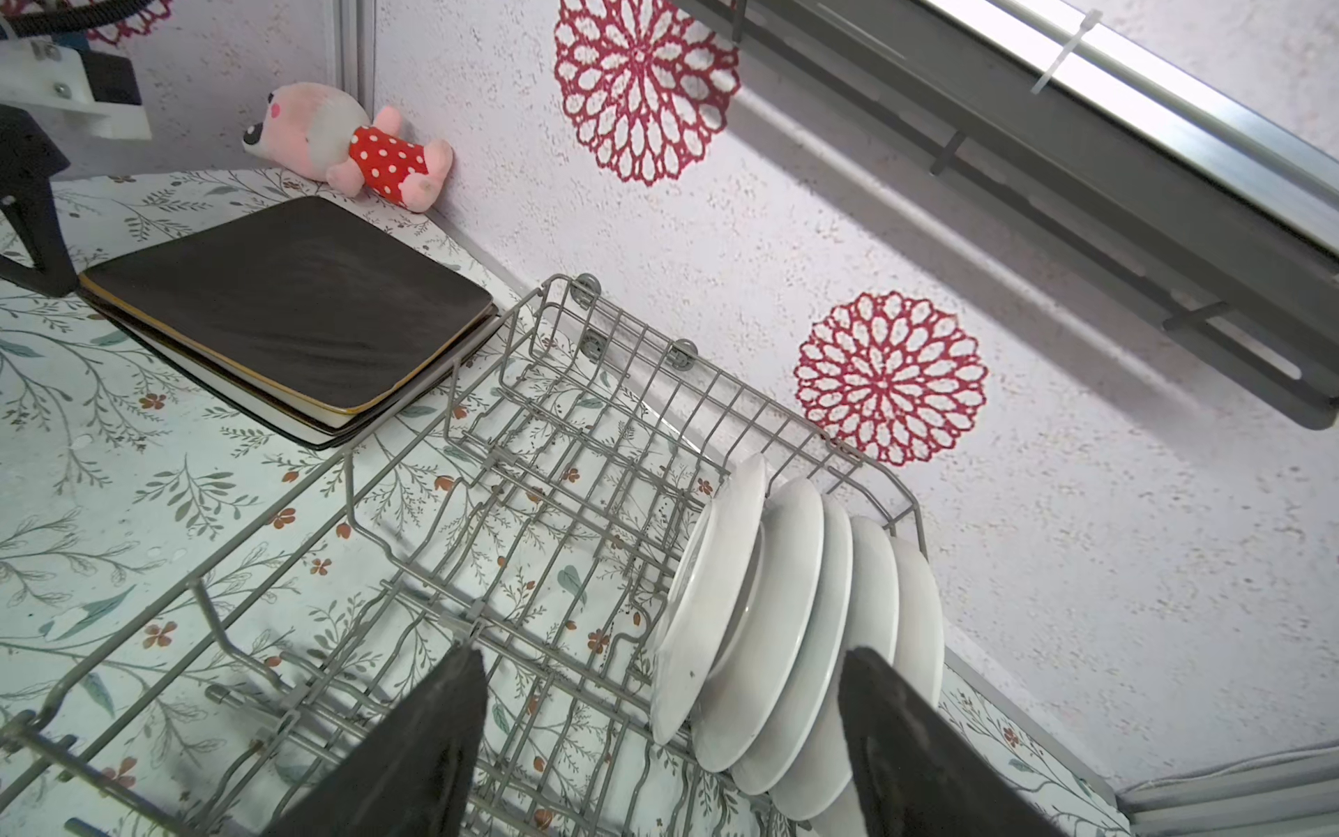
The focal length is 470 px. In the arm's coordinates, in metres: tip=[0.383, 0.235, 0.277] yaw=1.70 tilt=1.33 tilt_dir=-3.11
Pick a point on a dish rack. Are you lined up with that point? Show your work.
Dish rack: pixel (508, 448)
Where the gripper would land if lowered straight down: below the image
Gap right in the image ≈ -0.052 m
Gap up in the image ≈ 0.263 m
Image right, in the arm's axes = (cos(yaw), sin(yaw)) = (cos(1.70), sin(1.70)) = (-0.129, 0.992)
Image up, in the arm's axes = (-sin(yaw), cos(yaw)) = (-0.992, -0.129)
Move = gap right · image right + gap up · image up = -0.052 · (-0.129, 0.992) + 0.263 · (-0.992, -0.129) = (-0.254, -0.086) m
Goal = tip + move = (0.383, 0.235) + (-0.254, -0.086) = (0.129, 0.149) m
Distance to move = √((-0.254)² + (-0.086)²) = 0.268 m
Lined up (within 0.02 m)? 0.268 ≥ 0.02, so no
